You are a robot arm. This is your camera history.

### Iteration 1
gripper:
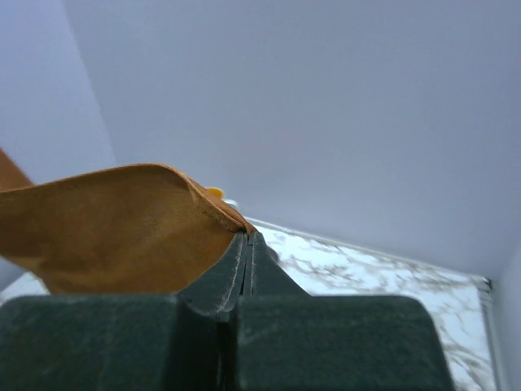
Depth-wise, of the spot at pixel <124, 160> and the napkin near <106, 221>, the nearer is the napkin near <106, 221>.

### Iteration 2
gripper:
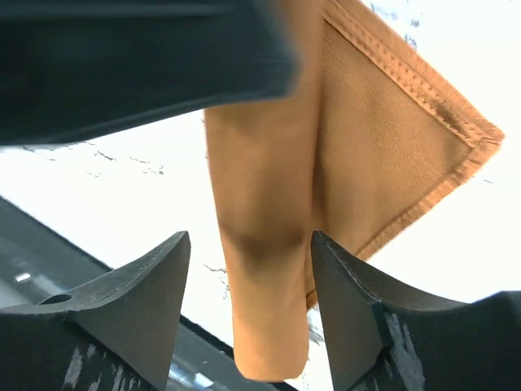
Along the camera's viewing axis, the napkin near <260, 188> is 6 inches out.
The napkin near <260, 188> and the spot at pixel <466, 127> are 3 inches apart.
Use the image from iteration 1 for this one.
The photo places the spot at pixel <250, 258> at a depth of 4 inches.

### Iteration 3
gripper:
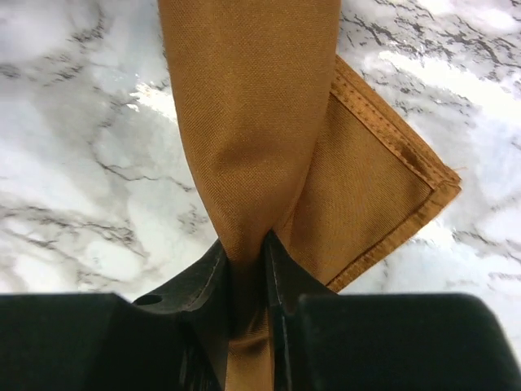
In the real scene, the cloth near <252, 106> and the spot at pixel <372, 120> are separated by 2 inches, point to point.
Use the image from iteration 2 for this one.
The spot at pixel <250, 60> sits 3 inches from the camera.
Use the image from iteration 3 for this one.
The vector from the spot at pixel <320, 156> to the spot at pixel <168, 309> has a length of 4 inches.
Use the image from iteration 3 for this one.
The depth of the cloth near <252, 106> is 4 inches.
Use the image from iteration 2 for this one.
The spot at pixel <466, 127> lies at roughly 5 inches from the camera.
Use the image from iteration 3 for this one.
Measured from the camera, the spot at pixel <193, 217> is 6 inches away.
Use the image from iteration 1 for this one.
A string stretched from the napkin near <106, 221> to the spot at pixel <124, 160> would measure 40 inches.
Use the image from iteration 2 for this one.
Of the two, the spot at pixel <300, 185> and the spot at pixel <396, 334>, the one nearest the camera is the spot at pixel <396, 334>.
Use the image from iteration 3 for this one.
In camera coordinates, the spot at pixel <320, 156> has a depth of 5 inches.
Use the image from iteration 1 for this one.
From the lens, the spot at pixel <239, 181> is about 38 inches away.
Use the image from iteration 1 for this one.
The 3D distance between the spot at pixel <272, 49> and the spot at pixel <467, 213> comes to 23 inches.
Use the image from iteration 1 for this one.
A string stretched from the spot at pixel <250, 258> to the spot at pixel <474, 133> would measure 28 inches.
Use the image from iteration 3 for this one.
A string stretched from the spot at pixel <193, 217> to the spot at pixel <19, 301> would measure 5 inches.
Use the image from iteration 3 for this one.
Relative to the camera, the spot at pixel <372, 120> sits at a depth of 5 inches.
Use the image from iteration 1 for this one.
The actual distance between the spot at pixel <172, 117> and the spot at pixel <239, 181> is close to 10 inches.
